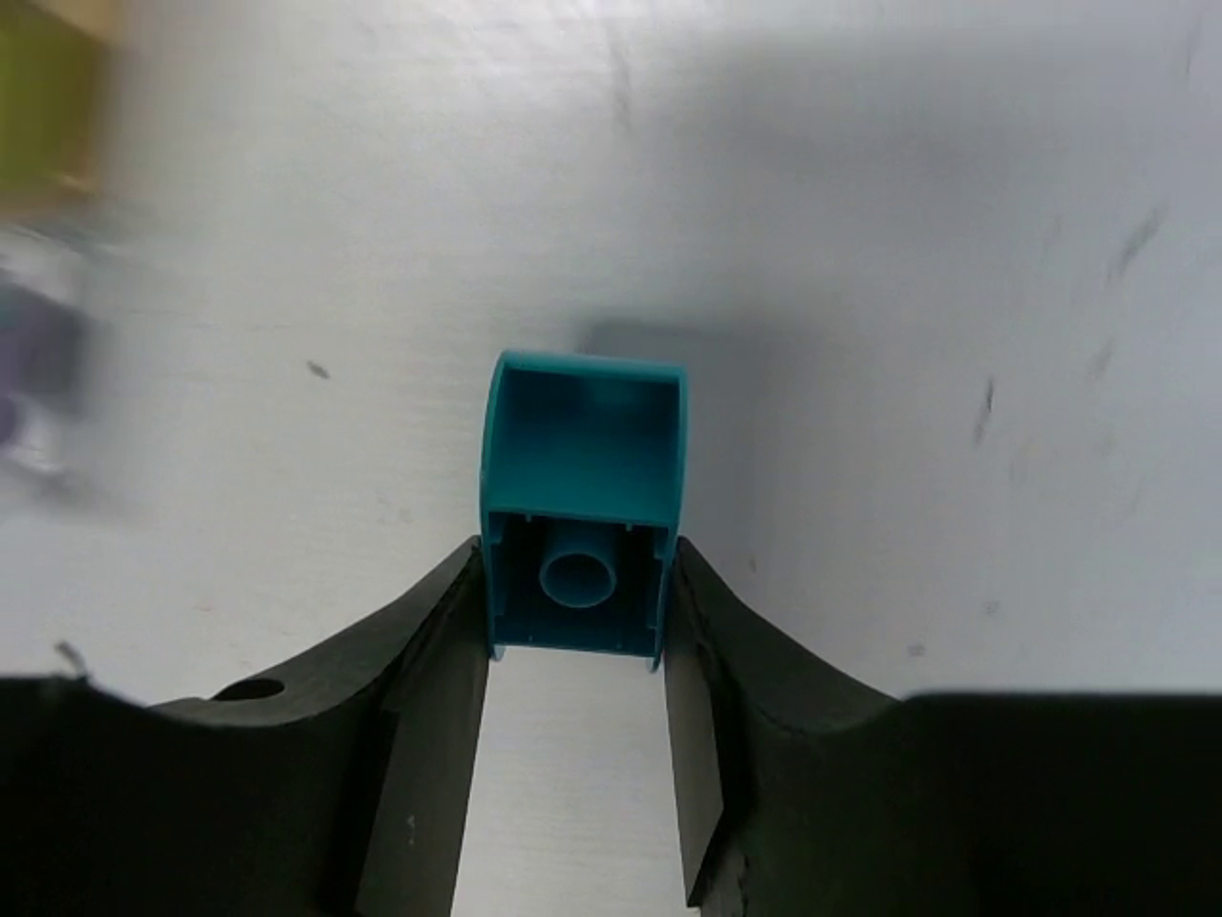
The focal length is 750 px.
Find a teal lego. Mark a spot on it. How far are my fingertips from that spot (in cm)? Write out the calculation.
Where the fingertips would meet: at (579, 553), depth ≈ 14.9 cm
Teal lego: at (581, 501), depth ≈ 12.4 cm
Ahead = object depth − fingertip depth = 12.4 − 14.9 = -2.5 cm
Right of the fingertips ≈ 0.1 cm
Down from the fingertips ≈ -1.1 cm
Straight-line distance = √(ahead² + right² + down²) = √((-2.5)² + 0.1² + (-1.1)²) = 2.7 cm
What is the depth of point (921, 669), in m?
0.204
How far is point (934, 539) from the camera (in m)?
0.186
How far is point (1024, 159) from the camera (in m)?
0.146
